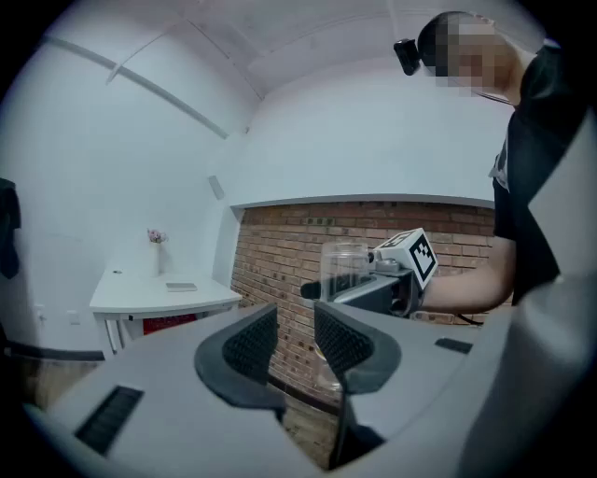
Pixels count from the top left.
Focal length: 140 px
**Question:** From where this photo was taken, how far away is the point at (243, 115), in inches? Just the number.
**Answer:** 48.7

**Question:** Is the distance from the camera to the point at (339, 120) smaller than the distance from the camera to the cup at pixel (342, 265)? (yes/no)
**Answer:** No.

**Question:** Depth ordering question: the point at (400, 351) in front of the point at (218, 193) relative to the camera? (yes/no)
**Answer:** Yes.

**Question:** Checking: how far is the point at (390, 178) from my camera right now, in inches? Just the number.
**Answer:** 23.7

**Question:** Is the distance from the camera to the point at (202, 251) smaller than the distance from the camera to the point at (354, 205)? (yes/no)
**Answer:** No.

